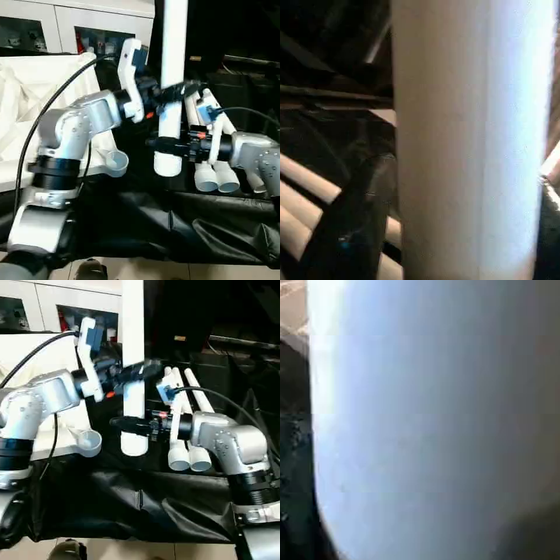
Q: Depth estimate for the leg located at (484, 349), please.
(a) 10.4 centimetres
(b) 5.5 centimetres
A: (b)
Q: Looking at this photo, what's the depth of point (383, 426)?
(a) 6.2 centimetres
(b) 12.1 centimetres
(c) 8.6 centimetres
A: (a)
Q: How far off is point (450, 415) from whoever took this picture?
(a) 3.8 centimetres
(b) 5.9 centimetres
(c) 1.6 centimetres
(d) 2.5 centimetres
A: (b)
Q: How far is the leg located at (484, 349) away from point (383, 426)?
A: 1.6 centimetres
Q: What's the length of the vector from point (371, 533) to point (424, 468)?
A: 1.4 centimetres
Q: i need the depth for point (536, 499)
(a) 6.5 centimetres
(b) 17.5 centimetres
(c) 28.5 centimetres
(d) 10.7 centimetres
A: (a)
